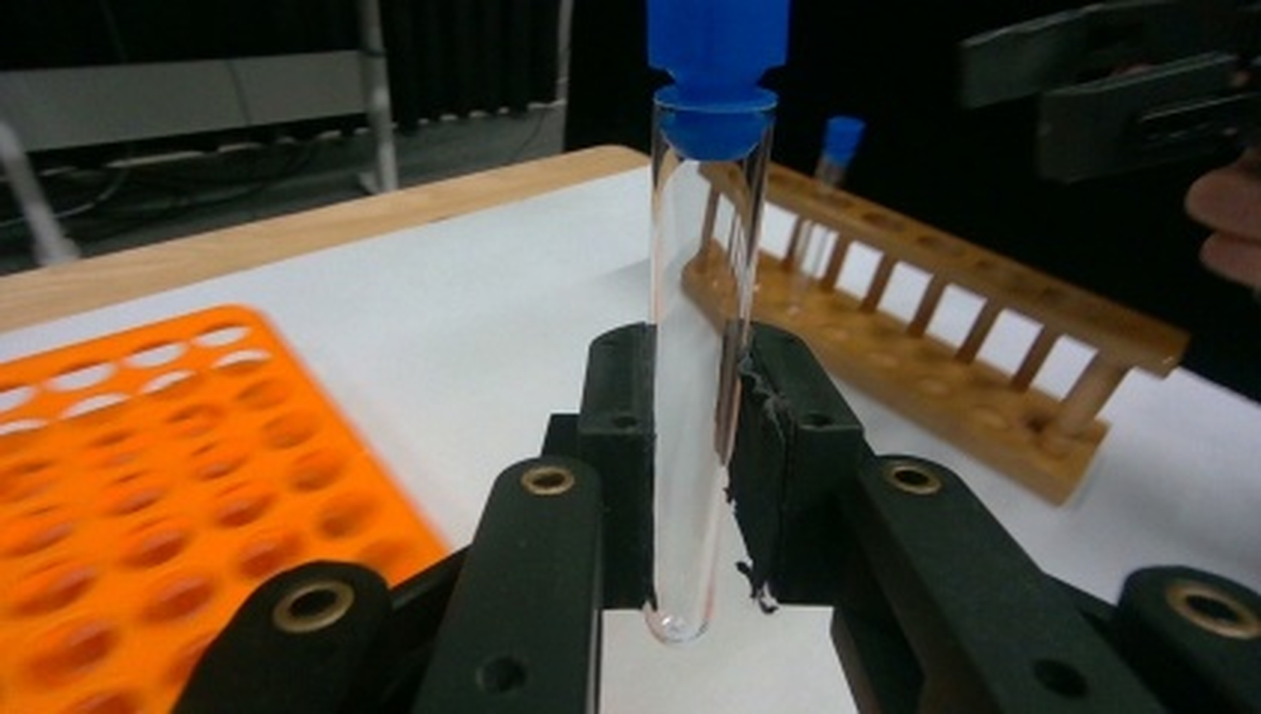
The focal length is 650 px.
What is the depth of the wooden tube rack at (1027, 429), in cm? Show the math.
True size ≈ 8.8 cm
Opposite edges: (911, 417), (980, 252)
Size in pixels = √((980 − 911)² + (417 − 252)²) = 179 px
Depth = focal length × true size ÷ size in pixels = 650 × 8.8 ÷ 179 = 32.0 cm
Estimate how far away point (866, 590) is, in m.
0.07
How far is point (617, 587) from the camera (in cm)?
8.3
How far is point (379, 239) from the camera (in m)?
0.42
